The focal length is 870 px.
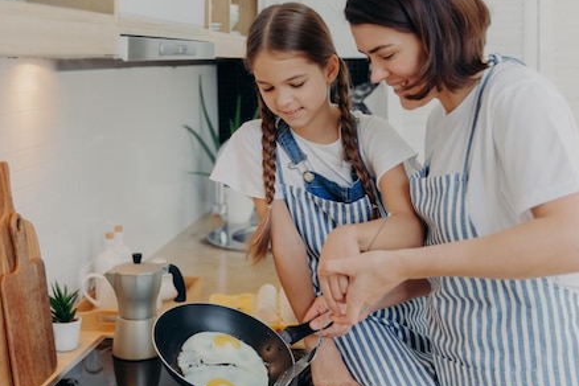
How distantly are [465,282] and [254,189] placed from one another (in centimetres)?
50

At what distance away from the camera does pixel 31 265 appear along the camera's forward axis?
4.97 ft

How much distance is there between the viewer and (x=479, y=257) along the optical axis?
1258mm

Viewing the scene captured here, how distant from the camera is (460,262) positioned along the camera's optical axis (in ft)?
4.19

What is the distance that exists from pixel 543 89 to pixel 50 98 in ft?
3.27

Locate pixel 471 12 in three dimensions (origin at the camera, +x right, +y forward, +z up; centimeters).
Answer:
(28, 138, 28)

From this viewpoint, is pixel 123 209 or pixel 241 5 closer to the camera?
pixel 123 209

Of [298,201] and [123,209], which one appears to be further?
[123,209]

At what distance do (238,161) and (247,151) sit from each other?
0.10 ft

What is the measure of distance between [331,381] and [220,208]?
5.01 ft

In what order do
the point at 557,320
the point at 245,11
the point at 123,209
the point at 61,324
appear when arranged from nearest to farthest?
the point at 557,320 → the point at 61,324 → the point at 123,209 → the point at 245,11

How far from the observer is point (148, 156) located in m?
2.53

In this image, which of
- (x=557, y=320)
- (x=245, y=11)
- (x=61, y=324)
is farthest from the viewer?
(x=245, y=11)

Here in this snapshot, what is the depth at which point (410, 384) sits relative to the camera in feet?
5.13

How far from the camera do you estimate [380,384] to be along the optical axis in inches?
61.5

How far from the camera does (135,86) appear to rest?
2.39m

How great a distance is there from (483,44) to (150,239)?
142 centimetres

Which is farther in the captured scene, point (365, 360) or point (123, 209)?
point (123, 209)

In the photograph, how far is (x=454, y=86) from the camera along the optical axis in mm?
1422

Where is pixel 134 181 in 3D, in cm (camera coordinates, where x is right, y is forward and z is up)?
(-43, 239, 3)

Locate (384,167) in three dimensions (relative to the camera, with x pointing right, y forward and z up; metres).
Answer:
(0.18, 1.67, 0.05)

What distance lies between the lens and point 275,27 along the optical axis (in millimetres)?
1609

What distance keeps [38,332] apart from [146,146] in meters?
1.06
